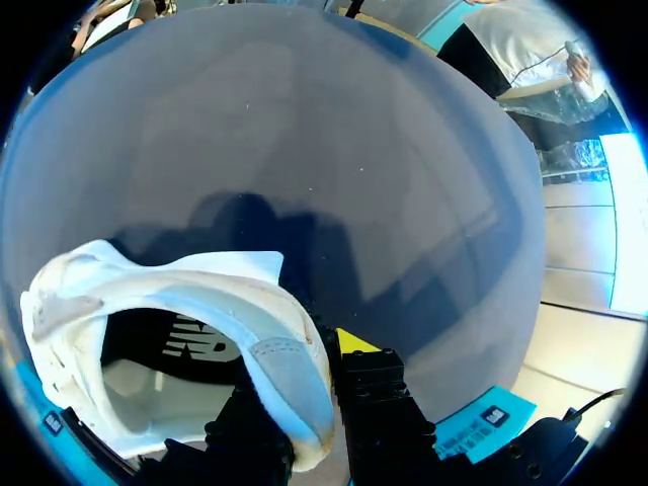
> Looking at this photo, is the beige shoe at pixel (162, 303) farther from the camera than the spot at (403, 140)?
no
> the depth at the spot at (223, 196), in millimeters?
Approximately 150 mm.
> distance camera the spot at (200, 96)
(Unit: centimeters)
About 13.7 cm from the camera.
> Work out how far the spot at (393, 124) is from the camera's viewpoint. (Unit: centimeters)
About 19.0 cm from the camera.
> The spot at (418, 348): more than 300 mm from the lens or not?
no
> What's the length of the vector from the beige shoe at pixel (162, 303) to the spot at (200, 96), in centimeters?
Approximately 17.9 cm.
